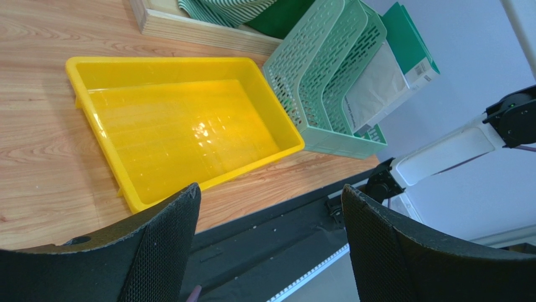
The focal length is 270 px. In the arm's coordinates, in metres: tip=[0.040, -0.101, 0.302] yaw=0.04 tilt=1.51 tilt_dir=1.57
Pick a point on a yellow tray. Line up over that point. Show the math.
Yellow tray: at (190, 123)
Going straight down, the gripper lands at: (140, 278)
Gap right in the picture ≈ 0.016 m
Gap up in the picture ≈ 0.277 m
Picture right, in the arm's axes = (cos(yaw), sin(yaw)) = (cos(0.04), sin(0.04)) = (0.999, 0.040)
Picture up, in the arm's axes = (-sin(yaw), cos(yaw)) = (-0.040, 0.999)
Move = gap right · picture right + gap up · picture up = 0.016 · (0.999, 0.040) + 0.277 · (-0.040, 0.999) = (0.005, 0.277) m
Goal = tip + move = (0.040, -0.101) + (0.005, 0.277) = (0.045, 0.176) m
Distance to move = √(0.005² + 0.277²) = 0.277 m
Lined up before moving (within 0.02 m)? 0.277 ≥ 0.02, so no
